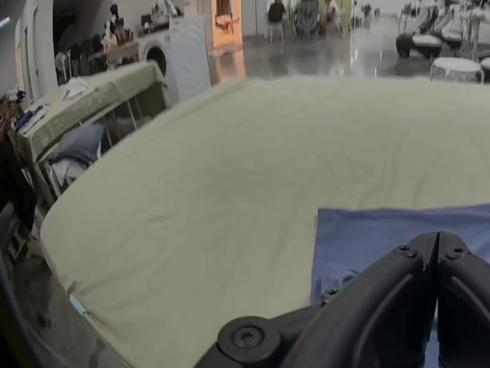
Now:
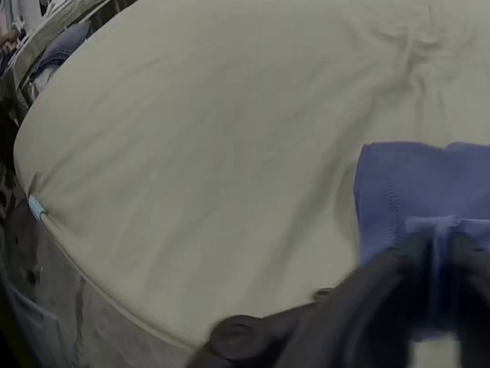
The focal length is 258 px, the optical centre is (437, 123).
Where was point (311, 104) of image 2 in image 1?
[276, 281]
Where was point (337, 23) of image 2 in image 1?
[302, 192]
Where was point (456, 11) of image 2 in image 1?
[412, 157]
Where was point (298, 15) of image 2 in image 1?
[272, 181]
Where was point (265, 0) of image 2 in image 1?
[248, 158]
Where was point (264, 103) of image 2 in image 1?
[245, 277]
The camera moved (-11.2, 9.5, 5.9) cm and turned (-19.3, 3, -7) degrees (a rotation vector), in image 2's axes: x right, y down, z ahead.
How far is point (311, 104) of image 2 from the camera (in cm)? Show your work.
Same point in image 1: (276, 281)
Lens distortion: too large to triangulate
Depth by eye ≈ 20.7 cm
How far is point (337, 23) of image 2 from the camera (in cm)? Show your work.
Same point in image 1: (302, 192)
Lens distortion: too large to triangulate
Depth by eye ≈ 32.9 cm
